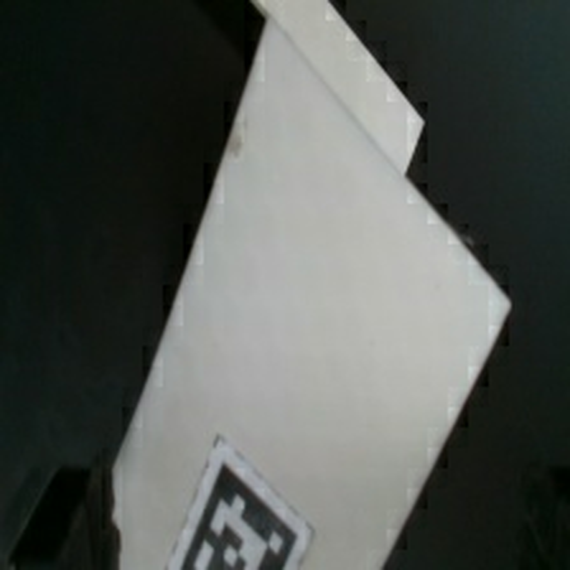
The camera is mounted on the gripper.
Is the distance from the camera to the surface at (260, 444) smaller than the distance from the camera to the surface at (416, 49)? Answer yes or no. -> yes
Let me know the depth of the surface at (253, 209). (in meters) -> 0.076
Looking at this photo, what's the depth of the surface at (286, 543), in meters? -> 0.090
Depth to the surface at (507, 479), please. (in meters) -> 0.294
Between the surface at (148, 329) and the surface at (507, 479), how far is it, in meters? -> 0.260
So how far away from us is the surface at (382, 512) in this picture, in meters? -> 0.089
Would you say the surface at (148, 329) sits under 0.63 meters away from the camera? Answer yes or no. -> yes
